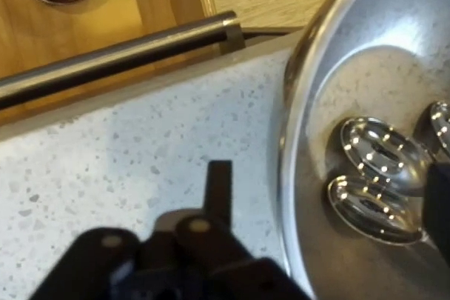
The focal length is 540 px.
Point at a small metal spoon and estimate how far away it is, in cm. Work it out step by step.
Position in the image: (371, 210)
Edge pixels: (327, 187), (422, 235)
Apparent size = sqrt((422 - 327)**2 + (235 - 187)**2) = 106 px
Real size ~ 4.8 cm
Depth = focal length * real size / apparent size = 540 * 4.8 / 106 = 24.5 cm
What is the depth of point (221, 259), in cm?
10.6
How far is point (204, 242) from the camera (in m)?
0.115
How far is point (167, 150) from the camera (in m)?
0.237
